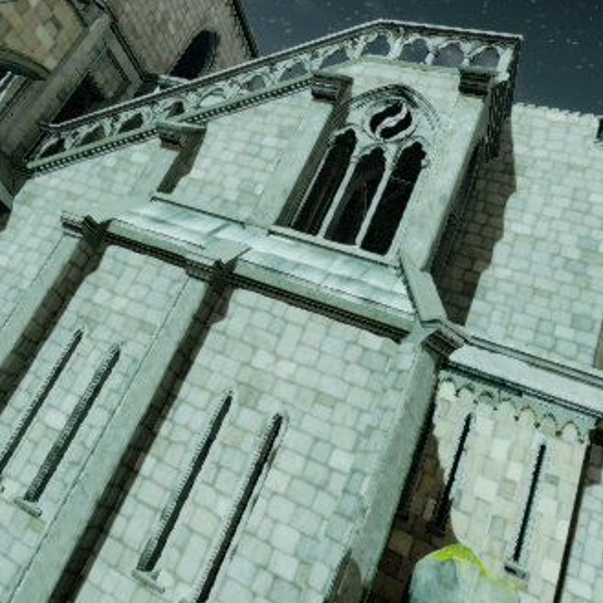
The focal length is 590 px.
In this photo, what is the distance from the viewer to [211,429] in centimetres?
1023

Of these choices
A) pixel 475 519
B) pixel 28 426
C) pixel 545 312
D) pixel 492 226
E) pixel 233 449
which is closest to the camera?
pixel 233 449

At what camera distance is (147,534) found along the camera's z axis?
9.70 m

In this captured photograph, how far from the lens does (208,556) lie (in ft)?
30.8

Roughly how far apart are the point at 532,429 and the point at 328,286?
17.2 feet

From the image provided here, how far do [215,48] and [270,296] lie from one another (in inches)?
613

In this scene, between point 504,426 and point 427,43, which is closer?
point 504,426

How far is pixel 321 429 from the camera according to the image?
9789 millimetres

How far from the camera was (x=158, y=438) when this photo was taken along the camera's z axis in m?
10.3

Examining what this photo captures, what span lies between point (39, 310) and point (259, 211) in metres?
4.80

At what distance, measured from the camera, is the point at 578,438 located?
39.3ft

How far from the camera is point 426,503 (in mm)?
12148

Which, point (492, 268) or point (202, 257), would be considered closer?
point (202, 257)

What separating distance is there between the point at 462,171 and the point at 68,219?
8.25m

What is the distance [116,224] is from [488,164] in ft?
31.4

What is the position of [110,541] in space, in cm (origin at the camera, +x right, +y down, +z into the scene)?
(-304, 373, 977)

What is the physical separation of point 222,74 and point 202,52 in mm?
12876

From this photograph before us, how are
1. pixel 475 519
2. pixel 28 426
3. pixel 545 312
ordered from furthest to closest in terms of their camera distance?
pixel 545 312
pixel 475 519
pixel 28 426

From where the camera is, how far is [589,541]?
1225 centimetres

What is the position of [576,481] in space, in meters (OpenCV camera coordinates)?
(5.14, 3.27, 11.78)

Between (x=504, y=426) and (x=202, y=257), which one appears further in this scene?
(x=504, y=426)

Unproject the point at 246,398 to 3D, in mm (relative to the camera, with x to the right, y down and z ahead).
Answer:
(-947, 1581, 10236)

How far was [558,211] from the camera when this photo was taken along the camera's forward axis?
47.1ft
